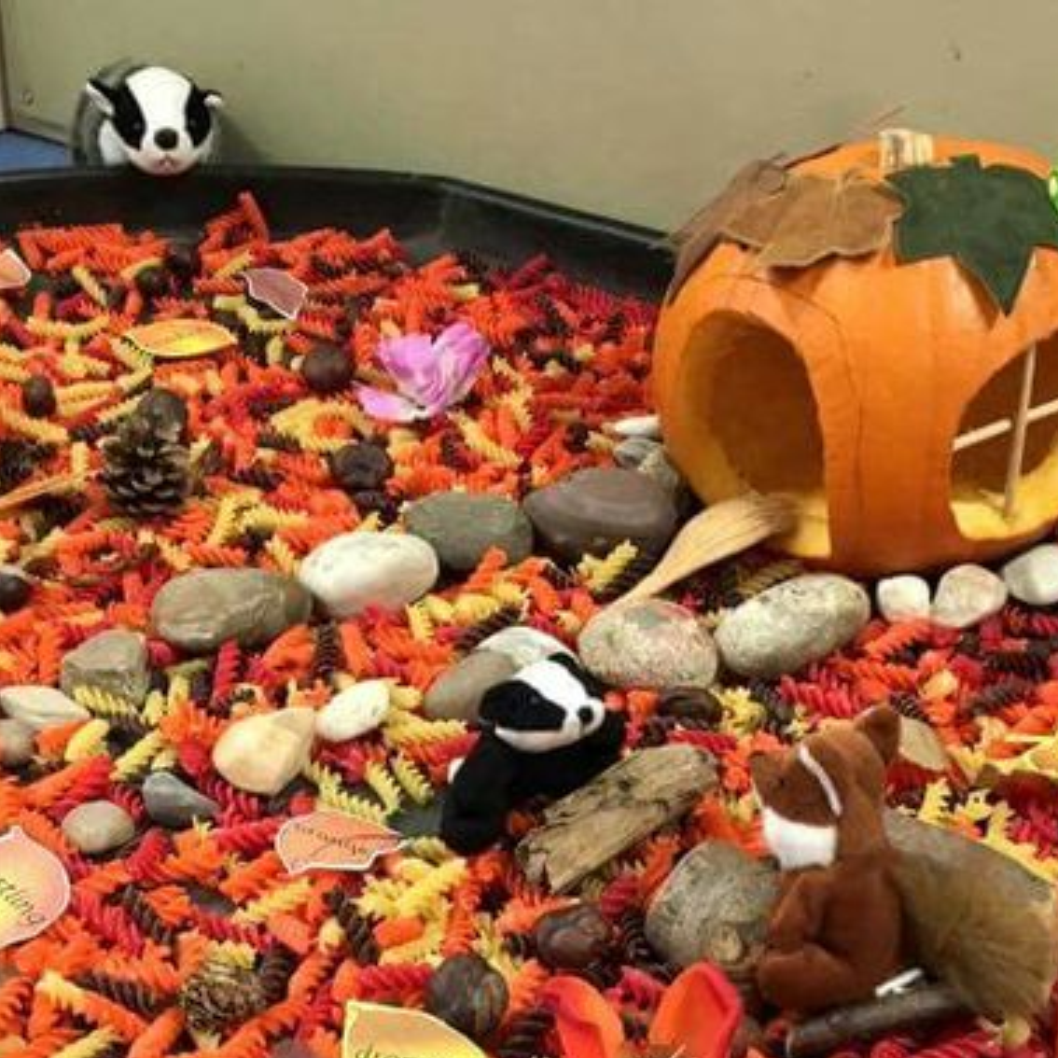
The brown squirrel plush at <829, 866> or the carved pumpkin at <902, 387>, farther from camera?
The carved pumpkin is more distant.
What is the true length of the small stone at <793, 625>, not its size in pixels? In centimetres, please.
I'd guess 8 cm.
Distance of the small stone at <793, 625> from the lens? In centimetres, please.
Around 155 cm.
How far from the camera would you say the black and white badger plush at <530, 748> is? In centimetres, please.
That's 140 cm.
